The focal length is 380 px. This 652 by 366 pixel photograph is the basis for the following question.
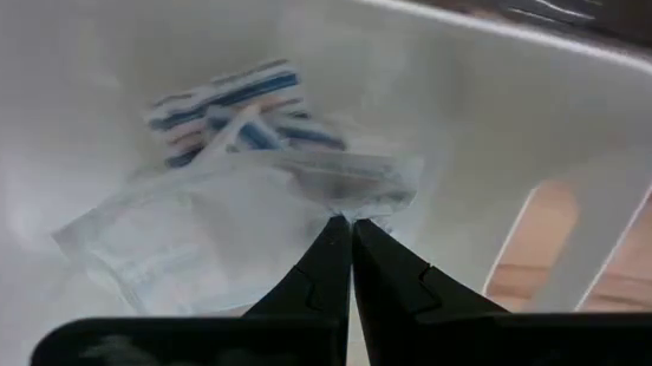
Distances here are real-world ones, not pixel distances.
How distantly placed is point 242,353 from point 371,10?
13.6 centimetres

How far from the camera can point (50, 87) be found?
13.3 centimetres

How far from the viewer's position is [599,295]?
26.0 centimetres

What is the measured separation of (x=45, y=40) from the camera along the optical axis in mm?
126

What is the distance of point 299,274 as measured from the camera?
73 millimetres

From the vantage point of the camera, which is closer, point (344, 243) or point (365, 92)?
point (344, 243)

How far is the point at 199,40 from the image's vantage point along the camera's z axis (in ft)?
0.443

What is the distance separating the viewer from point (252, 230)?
0.154 m

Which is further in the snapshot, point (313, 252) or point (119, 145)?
point (119, 145)

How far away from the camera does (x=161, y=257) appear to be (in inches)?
6.21

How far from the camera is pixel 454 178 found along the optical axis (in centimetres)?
18.1

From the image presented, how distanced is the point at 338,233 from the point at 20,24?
0.407 feet

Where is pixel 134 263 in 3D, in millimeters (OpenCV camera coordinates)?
(-79, 33, 157)

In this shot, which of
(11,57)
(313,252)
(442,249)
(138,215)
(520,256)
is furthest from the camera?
(520,256)

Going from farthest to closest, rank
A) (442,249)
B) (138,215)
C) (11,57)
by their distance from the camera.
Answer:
(442,249), (138,215), (11,57)

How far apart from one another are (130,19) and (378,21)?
0.289 feet

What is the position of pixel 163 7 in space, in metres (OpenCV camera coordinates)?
(-0.055, -0.060, 0.128)

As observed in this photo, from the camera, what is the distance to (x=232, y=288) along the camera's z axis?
0.165 m

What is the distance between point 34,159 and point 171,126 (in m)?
0.053

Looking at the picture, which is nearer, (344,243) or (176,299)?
(344,243)

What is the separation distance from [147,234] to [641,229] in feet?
0.917

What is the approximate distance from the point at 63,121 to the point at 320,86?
96mm

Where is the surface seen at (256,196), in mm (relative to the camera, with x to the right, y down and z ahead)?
(-27, 5, 148)
